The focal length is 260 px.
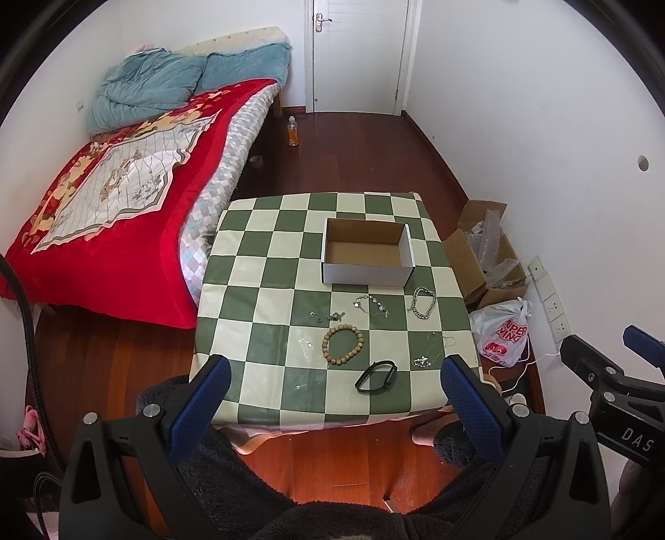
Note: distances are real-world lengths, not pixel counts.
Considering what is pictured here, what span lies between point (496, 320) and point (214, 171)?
105.6cm

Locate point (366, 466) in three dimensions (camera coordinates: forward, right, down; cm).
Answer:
(65.8, 10.2, 59.1)

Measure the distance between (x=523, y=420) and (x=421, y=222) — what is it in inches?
23.72

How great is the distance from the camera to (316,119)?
6.424 feet

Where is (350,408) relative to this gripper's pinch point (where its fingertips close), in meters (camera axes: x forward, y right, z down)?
(0.244, 0.027, 0.168)

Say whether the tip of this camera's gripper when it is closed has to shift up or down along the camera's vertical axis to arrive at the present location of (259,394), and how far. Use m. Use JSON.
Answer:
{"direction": "down", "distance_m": 0.151}

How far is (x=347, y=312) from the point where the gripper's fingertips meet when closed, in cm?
34.0

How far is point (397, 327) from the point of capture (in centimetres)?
45.5

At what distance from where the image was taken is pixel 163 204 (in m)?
0.563

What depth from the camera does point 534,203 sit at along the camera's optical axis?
0.707 metres

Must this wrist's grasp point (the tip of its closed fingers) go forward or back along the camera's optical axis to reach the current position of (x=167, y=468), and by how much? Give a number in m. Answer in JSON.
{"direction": "back", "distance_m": 0.092}

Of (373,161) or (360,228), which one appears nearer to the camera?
(360,228)

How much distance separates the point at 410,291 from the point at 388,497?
0.687 meters

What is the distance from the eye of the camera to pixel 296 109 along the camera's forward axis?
196.1 cm

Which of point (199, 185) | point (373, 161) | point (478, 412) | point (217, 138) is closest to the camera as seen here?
point (478, 412)

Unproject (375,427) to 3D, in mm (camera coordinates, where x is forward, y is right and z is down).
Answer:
(731, 134, 473)

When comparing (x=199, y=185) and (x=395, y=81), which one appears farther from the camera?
(x=395, y=81)

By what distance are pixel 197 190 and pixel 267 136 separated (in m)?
1.453

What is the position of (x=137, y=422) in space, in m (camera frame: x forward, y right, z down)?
(0.051, -0.060, 0.043)

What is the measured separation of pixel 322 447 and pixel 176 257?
0.696 meters

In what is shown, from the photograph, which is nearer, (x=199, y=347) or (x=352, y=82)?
(x=199, y=347)

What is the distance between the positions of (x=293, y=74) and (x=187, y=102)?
954 mm

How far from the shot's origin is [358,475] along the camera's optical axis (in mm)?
641

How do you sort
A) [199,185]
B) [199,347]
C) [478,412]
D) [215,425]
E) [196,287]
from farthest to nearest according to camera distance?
[199,185] → [196,287] → [199,347] → [215,425] → [478,412]

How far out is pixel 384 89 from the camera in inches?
70.03

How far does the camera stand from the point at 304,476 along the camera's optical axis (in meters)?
0.636

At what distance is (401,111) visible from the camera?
78.98 inches
